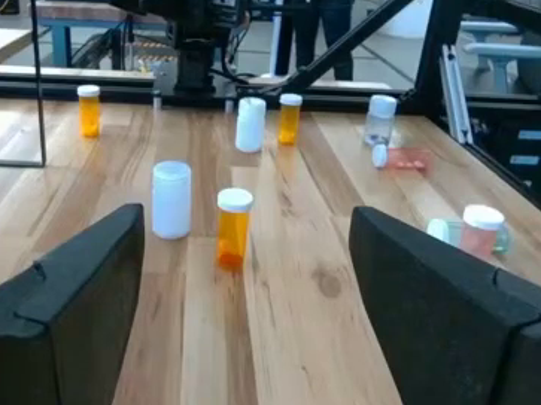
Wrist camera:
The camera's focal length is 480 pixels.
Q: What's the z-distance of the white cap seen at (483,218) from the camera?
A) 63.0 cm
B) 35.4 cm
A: B
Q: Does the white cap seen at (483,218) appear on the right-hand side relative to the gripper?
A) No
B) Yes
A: B
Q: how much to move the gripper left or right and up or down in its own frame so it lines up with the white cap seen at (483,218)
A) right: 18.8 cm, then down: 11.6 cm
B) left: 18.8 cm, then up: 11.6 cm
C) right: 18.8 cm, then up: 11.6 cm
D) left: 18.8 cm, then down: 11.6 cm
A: A
